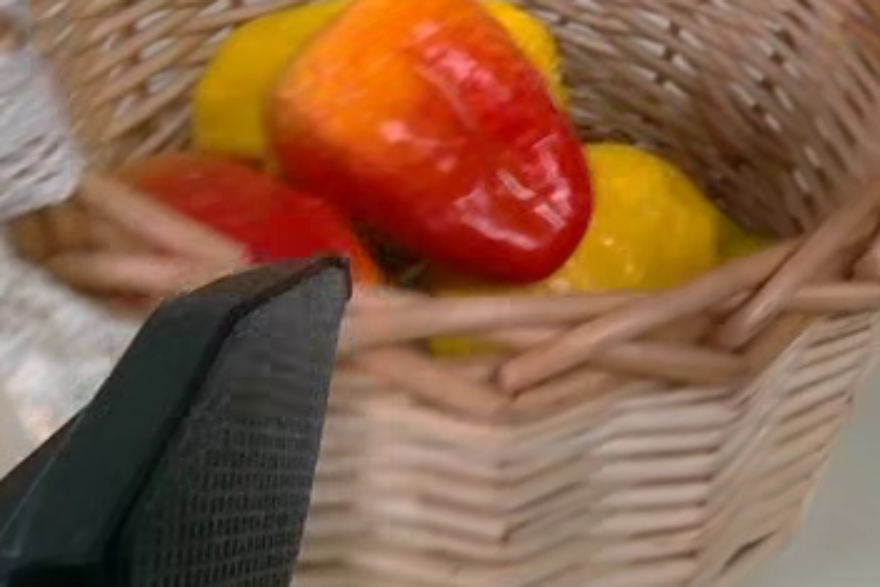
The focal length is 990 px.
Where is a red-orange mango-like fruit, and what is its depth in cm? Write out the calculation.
Pixel: (436, 133)
Edge pixels: (315, 36), (587, 227)
Apparent size = sqrt((587 - 315)^2 + (227 - 36)^2) = 332 px
Actual size: about 6.9 cm
Depth = focal length * actual size / apparent size = 990 * 6.9 / 332 = 20.6 cm
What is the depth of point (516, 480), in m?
0.144
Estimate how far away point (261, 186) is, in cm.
20.3
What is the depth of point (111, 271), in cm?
13.0
